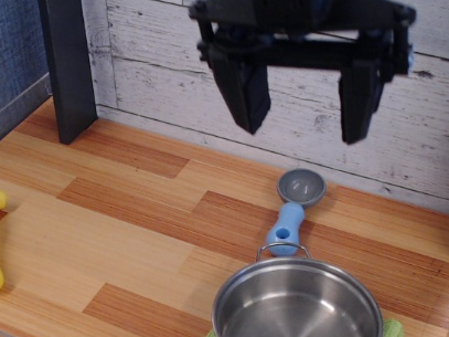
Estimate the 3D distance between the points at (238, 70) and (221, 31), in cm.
2.0
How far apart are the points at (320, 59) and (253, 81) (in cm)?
4.2
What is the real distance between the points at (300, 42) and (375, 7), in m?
0.04
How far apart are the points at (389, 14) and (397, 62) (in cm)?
2.1
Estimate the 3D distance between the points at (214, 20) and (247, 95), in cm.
4.2
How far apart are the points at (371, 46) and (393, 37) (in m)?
0.01
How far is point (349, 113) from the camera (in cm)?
31.2
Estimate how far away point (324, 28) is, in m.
0.28
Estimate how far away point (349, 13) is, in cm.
28.5
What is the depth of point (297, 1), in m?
0.28
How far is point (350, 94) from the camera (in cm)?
30.2
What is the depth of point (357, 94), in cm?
30.0
